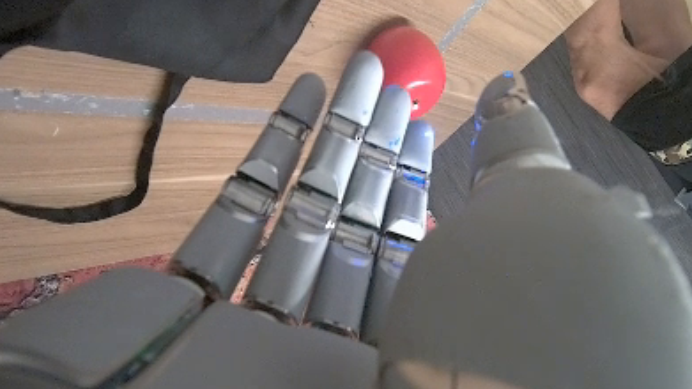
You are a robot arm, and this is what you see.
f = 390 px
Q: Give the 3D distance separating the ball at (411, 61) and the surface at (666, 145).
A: about 0.780 meters
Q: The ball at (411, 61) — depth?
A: about 0.353 meters
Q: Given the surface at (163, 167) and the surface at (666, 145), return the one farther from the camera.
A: the surface at (666, 145)
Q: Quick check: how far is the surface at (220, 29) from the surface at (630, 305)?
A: about 0.276 meters
